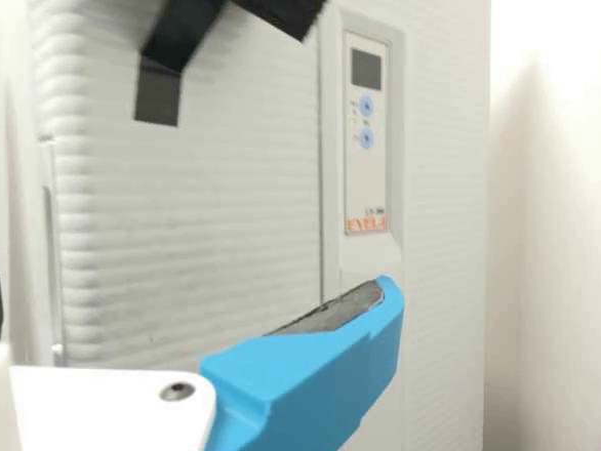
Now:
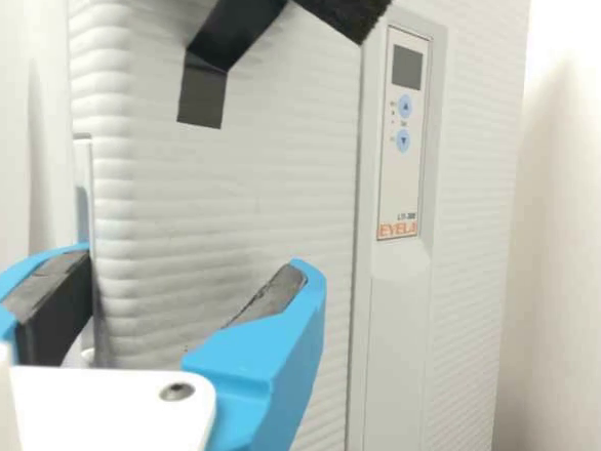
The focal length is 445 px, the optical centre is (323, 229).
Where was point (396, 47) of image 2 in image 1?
[353, 50]
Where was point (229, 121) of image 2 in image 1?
[186, 120]
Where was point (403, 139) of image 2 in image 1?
[366, 137]
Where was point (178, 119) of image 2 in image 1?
[135, 118]
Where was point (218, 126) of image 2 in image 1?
[175, 124]
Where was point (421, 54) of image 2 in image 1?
[379, 57]
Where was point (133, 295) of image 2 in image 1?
[95, 286]
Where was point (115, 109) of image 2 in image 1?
[73, 109]
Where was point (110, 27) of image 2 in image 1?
[66, 34]
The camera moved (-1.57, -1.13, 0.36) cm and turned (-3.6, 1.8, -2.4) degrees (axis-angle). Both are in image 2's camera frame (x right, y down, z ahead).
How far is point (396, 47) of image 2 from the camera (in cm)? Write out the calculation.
In image 1: (353, 50)
Lens distortion: small
Corrected for the turn = (353, 50) rotated by (3.6, -1.8, 2.4) degrees = (348, 18)
Parallax in x = 348 − 396 = -48 px
Pixels from centre = 348 − 323 = 25 px
Depth = (focal length × move right − pixels from centre × move ahead) ÷ parallax = (445 × (-1.57) − 25 × 0.36) ÷ (-48) = (-698.65 − 9) ÷ (-48) = -707.65 ÷ (-48) = 14.7 cm
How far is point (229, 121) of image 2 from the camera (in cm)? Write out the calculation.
In image 1: (186, 120)
Lens distortion: small
Corrected for the turn = (186, 120) rotated by (3.6, -1.8, 2.4) degrees = (173, 82)
Parallax in x = 173 − 229 = -56 px
Pixels from centre = 173 − 323 = -150 px
Depth = (focal length × move right − pixels from centre × move ahead) ÷ parallax = (445 × (-1.57) − (-150) × 0.36) ÷ (-56) = (-698.65 − (-54)) ÷ (-56) = -644.65 ÷ (-56) = 11.5 cm
